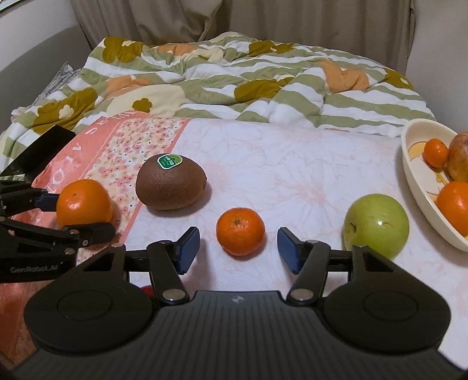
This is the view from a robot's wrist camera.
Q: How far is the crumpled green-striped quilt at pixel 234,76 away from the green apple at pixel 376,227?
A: about 70.9 centimeters
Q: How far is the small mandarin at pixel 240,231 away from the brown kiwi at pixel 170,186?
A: about 6.7 centimeters
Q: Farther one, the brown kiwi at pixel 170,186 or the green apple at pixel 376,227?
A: the brown kiwi
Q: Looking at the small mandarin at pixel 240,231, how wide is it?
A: about 3.6 centimeters
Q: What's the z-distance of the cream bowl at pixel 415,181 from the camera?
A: about 15.2 centimeters
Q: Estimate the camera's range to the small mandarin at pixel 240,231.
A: about 14.9 centimeters
